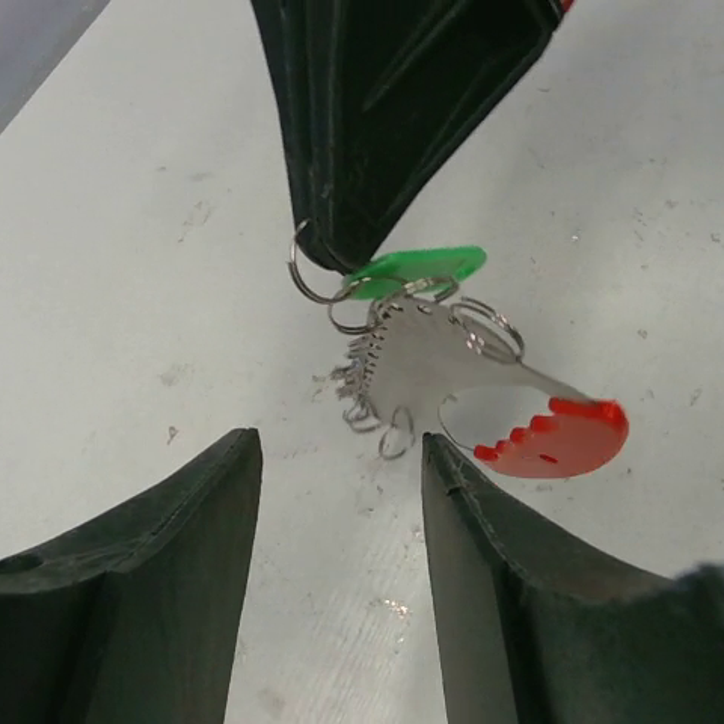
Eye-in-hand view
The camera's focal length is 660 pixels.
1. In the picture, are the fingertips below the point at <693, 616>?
No.
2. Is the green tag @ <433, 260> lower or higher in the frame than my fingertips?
Higher.
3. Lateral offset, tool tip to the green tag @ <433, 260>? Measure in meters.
0.024 meters to the right.
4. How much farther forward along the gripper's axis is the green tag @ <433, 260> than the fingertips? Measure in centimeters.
5.0 centimeters.
